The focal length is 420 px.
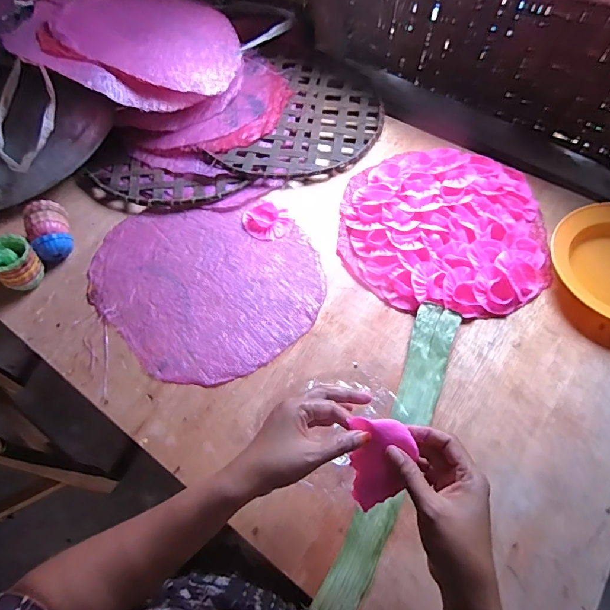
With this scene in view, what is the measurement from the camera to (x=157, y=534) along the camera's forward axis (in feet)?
1.117

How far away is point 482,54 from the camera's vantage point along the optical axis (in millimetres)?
851

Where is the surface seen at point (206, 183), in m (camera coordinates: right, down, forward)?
(-0.174, -0.210, 0.729)

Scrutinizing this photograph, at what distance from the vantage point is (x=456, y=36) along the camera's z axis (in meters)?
0.853

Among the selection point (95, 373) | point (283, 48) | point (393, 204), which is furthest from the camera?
point (283, 48)

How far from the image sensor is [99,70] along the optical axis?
2.145 ft

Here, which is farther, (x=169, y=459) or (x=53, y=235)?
(x=53, y=235)

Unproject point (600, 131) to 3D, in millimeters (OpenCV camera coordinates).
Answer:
(533, -311, 809)

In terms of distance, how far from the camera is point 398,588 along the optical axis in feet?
1.476

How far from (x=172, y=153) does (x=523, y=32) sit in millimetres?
656

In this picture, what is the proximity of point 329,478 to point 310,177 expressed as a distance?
1.668 ft

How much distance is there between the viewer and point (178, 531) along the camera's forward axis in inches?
13.46

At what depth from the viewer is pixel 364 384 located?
1.897ft

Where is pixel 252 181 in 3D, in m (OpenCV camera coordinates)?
(-0.096, -0.217, 0.746)

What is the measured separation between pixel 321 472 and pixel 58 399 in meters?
1.465

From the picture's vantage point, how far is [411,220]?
27.34 inches

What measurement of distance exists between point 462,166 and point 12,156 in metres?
0.755

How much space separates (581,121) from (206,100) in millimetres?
695

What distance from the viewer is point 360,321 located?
2.051 ft

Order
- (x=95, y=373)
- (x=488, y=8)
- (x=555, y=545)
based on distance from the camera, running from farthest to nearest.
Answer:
(x=488, y=8) → (x=95, y=373) → (x=555, y=545)

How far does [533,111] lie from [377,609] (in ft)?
2.933

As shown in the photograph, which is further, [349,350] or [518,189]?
[518,189]
